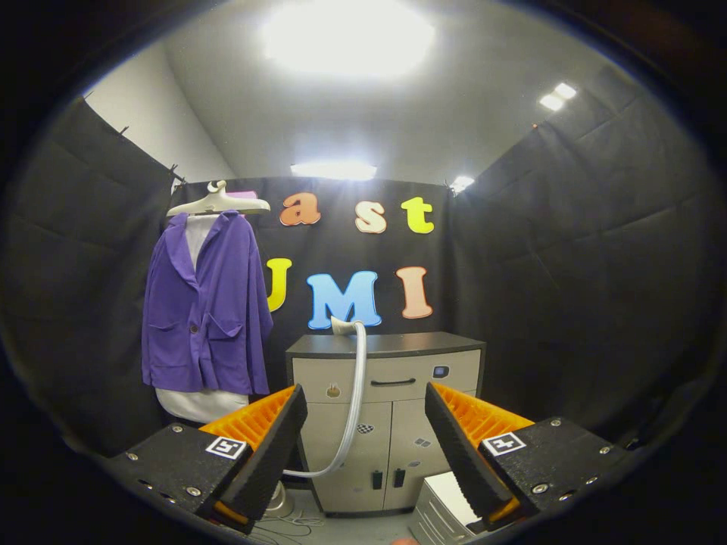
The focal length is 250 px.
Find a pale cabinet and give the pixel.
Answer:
[385,425]

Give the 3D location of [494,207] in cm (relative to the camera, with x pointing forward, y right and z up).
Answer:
(98.3, 59.5, 34.3)

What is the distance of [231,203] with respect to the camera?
684 mm

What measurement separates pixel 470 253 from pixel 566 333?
697 mm

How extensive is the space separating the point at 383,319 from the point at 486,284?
520 millimetres

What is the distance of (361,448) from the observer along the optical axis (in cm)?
51.9

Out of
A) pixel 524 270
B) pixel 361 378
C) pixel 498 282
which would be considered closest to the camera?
pixel 361 378

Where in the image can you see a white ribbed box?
(440, 509)

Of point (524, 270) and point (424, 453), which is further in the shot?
point (524, 270)

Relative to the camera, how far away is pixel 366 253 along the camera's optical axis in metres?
1.261

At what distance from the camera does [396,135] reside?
8.585 ft

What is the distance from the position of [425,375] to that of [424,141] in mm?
3100

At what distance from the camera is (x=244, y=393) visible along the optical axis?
49.8cm

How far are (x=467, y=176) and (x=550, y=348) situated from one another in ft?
11.353

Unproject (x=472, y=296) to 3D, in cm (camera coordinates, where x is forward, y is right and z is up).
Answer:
(110.3, 51.9, -12.7)

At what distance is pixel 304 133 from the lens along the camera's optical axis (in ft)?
8.573

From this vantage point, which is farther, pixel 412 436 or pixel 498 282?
pixel 498 282

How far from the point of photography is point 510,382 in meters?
0.777

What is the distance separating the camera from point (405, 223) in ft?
4.349

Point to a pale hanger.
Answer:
(218,202)
